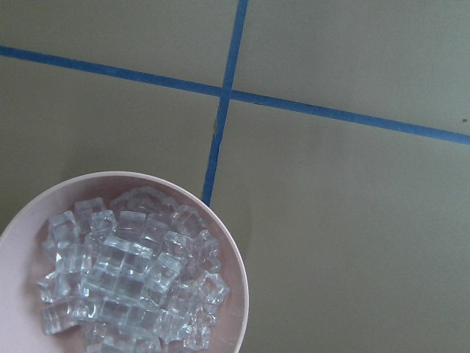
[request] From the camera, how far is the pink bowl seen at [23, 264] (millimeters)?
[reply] 288
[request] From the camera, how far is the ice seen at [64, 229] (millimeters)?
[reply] 295
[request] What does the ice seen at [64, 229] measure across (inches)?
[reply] 0.9
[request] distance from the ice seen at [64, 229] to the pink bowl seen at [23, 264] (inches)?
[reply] 1.7
